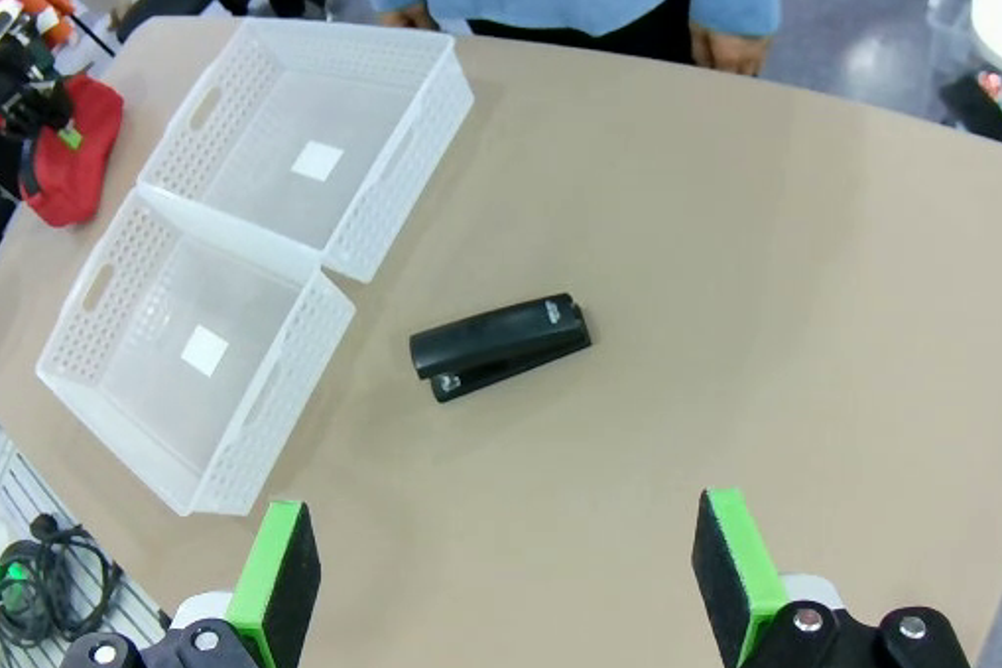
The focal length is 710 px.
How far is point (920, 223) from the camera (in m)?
0.43
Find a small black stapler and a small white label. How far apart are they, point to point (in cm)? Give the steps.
Small black stapler: at (483, 349), depth ≈ 46.4 cm
Small white label: at (203, 353), depth ≈ 61.8 cm
Difference across the image ≈ 26.0 cm
Depth difference = 61.8 − 46.4 = 15.4 cm
Distance = √(difference across the image² + depth difference²) = √(26.0² + 15.4²) = 30.2 cm
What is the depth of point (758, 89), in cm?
51.6
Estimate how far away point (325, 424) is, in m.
0.54
